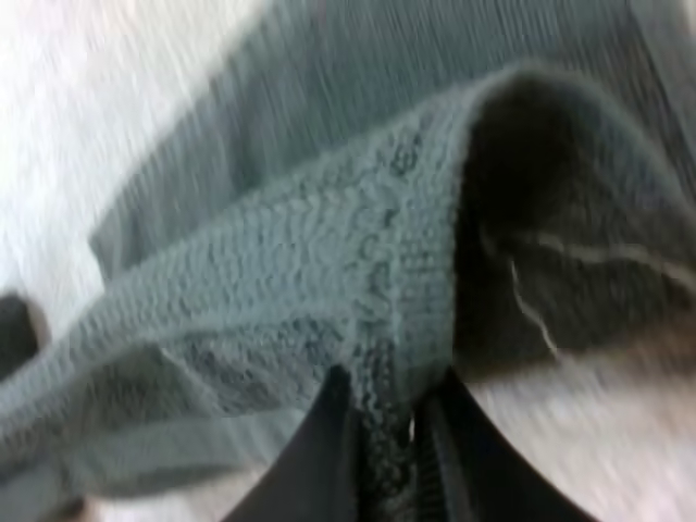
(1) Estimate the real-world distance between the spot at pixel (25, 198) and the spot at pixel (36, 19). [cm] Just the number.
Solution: 10.6
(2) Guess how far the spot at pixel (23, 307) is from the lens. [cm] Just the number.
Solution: 43.0
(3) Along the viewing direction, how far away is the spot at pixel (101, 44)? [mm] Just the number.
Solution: 310
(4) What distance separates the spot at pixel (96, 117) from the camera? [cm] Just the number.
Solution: 32.6
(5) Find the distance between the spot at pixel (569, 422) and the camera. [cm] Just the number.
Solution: 17.0
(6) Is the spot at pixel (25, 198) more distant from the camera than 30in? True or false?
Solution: False
